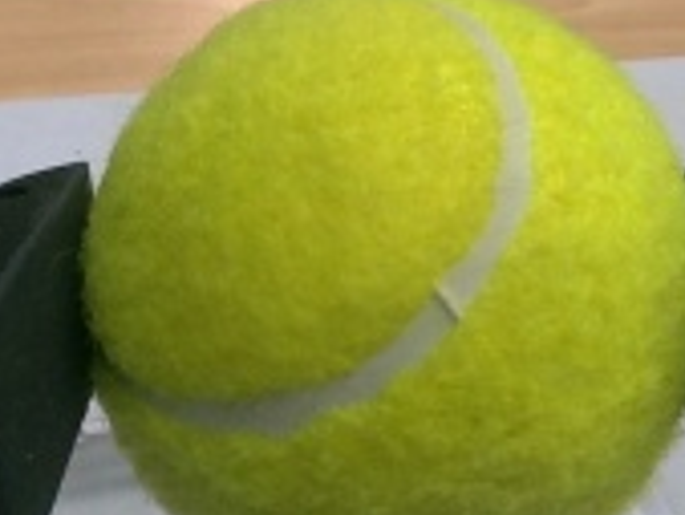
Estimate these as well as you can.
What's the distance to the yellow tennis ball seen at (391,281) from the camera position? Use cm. About 6.4cm
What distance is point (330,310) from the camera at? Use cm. About 6.4cm
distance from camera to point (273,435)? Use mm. About 68mm
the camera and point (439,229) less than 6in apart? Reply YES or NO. YES
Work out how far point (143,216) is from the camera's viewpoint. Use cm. About 7.3cm
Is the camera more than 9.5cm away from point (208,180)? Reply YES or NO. NO
